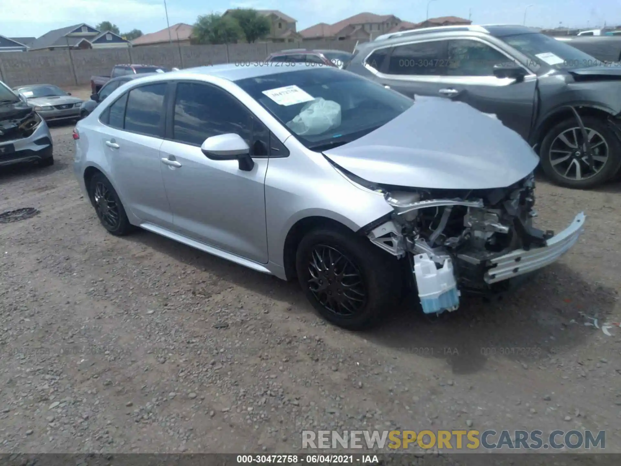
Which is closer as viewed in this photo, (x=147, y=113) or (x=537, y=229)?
(x=537, y=229)

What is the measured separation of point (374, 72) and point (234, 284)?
4.45 m

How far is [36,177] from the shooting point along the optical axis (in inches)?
332

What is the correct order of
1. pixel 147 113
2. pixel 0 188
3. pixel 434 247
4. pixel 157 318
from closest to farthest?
pixel 434 247 < pixel 157 318 < pixel 147 113 < pixel 0 188

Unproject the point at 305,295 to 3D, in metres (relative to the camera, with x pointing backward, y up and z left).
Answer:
(-3.61, -0.46, 0.03)

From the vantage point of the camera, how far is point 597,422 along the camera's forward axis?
8.20 feet

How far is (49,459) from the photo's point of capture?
259 centimetres

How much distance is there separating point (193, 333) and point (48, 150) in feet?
22.2

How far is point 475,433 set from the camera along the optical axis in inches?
99.0

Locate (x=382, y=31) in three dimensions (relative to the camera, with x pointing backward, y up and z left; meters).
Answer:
(-57.44, 23.61, -8.49)

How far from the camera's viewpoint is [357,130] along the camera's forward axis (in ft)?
11.7

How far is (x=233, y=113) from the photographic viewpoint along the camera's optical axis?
3674mm

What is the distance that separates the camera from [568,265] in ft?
12.9

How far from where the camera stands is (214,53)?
117 ft

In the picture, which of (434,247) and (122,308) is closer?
(434,247)

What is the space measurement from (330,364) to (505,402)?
104 centimetres

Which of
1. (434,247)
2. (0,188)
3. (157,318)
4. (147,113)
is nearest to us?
(434,247)

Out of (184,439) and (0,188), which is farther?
(0,188)

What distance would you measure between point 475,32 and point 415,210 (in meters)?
4.45

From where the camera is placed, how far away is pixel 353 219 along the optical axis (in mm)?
2943

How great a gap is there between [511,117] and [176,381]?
4.94m

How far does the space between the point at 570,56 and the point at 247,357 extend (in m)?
5.70

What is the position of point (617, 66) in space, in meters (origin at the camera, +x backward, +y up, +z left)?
(-5.77, 1.97, -3.62)
